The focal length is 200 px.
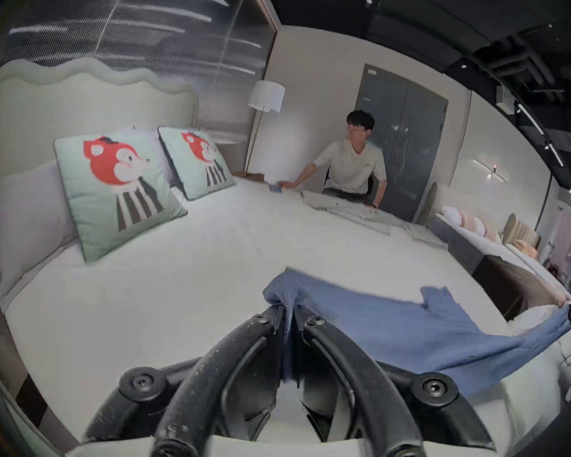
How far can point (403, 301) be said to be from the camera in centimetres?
47.4

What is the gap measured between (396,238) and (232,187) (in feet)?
3.16

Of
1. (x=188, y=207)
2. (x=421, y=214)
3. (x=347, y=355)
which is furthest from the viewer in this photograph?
(x=421, y=214)

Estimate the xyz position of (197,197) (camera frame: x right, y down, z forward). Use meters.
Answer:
(-0.410, -0.143, 0.853)

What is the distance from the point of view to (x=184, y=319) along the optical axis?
314 millimetres

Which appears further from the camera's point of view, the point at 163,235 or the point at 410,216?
the point at 410,216

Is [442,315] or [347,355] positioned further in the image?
[442,315]

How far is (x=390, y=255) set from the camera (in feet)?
2.41

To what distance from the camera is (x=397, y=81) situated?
78.52 inches

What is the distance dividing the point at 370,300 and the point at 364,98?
9.287 feet

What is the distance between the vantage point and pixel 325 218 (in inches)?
37.88

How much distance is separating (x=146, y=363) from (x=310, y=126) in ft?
9.48

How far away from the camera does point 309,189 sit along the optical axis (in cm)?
272.9

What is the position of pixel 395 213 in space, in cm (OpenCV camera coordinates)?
(173.7, -24.0, 278.7)

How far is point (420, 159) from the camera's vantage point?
7.822 ft

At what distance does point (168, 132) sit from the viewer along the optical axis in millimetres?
764

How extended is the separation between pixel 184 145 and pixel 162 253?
1.991 ft

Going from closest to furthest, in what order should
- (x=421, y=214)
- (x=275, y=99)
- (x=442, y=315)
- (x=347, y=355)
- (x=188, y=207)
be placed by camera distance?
(x=347, y=355)
(x=442, y=315)
(x=188, y=207)
(x=275, y=99)
(x=421, y=214)

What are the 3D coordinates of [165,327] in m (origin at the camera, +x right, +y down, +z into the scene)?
(-0.219, 0.180, 0.284)

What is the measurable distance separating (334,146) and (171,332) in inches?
60.89

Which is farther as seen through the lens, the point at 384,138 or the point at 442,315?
the point at 384,138

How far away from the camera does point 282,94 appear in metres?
1.82
